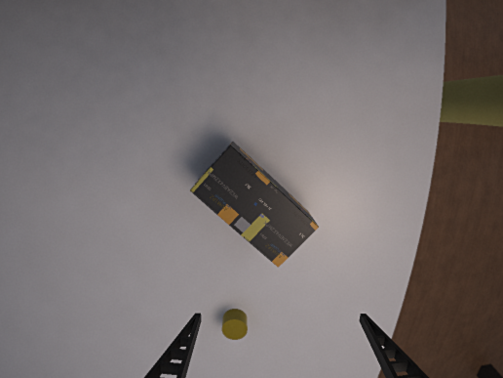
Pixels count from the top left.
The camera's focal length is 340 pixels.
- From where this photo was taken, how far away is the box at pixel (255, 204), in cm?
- 35.0 centimeters
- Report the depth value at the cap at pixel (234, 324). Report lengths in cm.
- 42.2 centimeters
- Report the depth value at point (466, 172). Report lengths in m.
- 1.124 meters
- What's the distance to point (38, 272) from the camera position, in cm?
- 43.3 centimeters
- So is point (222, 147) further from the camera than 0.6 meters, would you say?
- no
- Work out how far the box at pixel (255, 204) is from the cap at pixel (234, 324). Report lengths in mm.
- 179 millimeters
